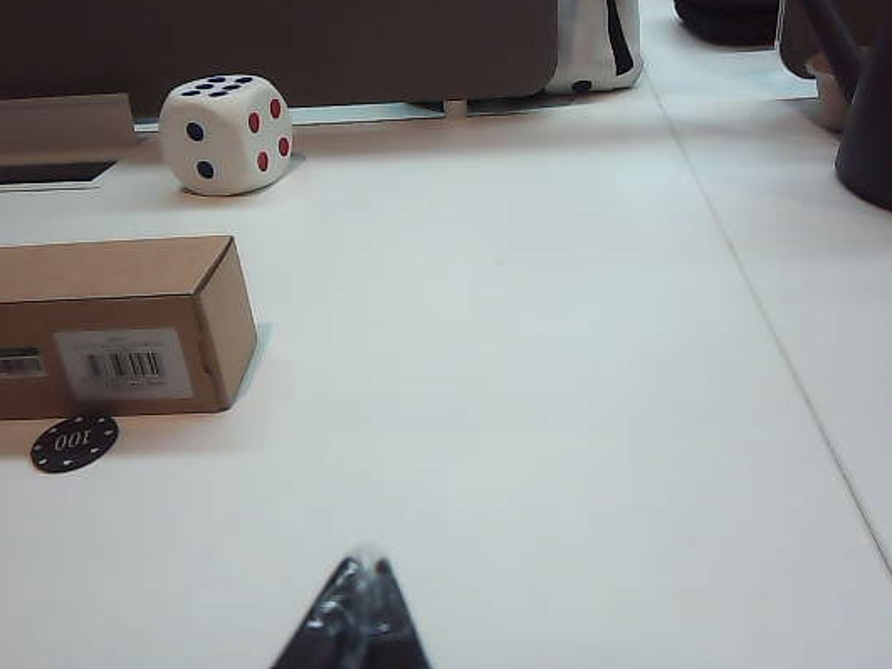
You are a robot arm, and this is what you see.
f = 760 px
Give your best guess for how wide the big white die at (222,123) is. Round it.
Approx. 4 inches

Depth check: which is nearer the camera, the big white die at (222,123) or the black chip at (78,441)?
The black chip

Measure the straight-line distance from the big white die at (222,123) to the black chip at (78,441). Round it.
Approx. 12 inches

